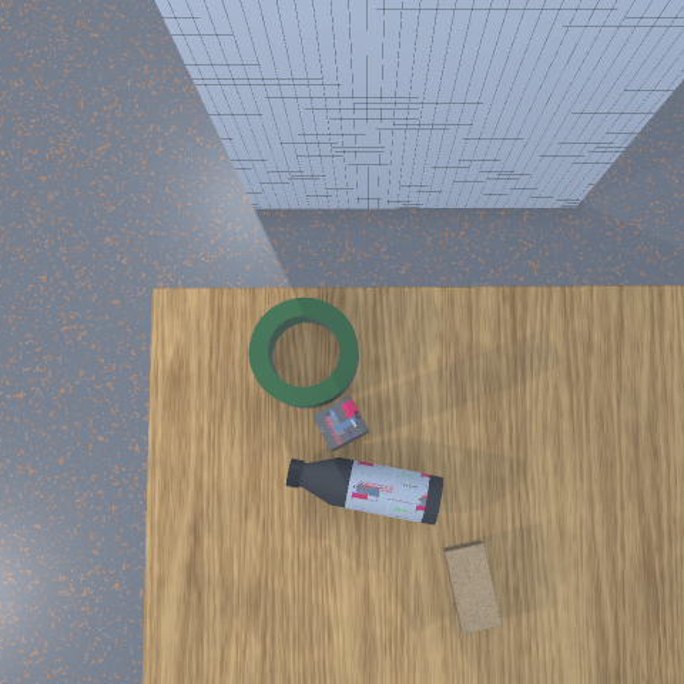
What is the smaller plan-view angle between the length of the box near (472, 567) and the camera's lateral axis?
Approximately 78°

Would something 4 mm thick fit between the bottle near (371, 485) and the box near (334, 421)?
Yes

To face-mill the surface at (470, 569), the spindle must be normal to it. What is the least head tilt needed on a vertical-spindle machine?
Approximately 0°

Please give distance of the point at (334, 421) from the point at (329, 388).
Approximately 71 mm

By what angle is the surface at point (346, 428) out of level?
Approximately 0°

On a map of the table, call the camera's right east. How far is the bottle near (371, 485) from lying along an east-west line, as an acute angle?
Approximately 11°

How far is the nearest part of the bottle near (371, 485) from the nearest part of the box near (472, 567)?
Approximately 29 mm

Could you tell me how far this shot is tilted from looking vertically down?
Approximately 8°

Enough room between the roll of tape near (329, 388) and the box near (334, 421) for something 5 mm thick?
Yes

